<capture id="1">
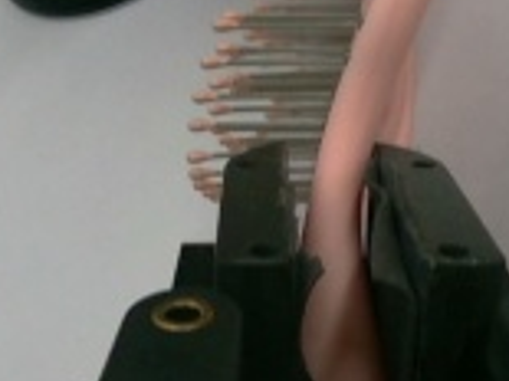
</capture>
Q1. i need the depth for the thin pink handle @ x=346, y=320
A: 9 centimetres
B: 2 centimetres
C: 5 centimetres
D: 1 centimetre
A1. A

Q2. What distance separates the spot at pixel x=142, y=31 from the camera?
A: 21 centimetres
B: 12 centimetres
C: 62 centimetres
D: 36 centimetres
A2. A

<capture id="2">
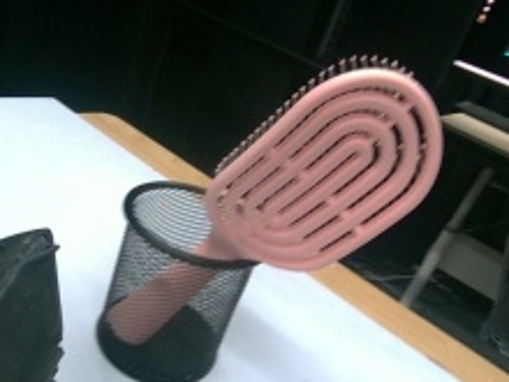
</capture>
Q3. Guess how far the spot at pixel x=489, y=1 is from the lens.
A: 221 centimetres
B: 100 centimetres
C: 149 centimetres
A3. C

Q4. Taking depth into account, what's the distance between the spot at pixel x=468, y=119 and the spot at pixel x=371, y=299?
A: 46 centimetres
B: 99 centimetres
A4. B

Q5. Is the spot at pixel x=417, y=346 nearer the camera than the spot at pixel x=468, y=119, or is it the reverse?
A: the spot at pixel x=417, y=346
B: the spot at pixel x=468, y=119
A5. A

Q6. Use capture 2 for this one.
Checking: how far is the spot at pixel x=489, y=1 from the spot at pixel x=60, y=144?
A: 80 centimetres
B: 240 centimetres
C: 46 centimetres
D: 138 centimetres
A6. D

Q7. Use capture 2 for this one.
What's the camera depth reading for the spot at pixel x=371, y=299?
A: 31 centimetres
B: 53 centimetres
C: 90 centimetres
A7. B

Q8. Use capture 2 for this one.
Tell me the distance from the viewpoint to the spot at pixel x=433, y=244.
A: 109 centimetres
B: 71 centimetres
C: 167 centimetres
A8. C

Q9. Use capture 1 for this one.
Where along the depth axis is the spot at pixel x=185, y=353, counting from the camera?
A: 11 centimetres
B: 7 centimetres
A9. B

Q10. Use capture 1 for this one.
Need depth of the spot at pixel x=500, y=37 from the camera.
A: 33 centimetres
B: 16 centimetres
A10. B

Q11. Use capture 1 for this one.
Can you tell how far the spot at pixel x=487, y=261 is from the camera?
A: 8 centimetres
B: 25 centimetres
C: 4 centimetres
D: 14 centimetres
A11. A

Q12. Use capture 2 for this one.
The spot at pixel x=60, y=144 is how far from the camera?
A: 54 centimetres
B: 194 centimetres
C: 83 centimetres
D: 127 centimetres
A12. A

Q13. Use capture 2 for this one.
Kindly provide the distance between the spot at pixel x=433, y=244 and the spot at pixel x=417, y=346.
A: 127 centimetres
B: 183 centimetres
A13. A

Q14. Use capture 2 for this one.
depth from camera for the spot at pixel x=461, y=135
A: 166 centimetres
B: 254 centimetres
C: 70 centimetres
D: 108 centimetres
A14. D

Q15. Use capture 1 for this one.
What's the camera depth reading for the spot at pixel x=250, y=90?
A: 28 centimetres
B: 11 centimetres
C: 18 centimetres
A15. B

